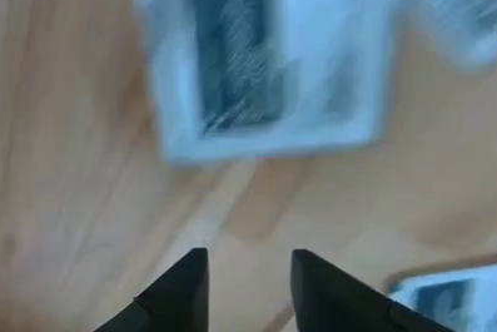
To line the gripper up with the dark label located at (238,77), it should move 0.005 m left and 0.050 m up.
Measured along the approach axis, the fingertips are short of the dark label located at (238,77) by 0.008 m.
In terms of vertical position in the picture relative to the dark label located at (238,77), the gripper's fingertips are further down.
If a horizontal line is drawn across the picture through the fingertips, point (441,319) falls below it.
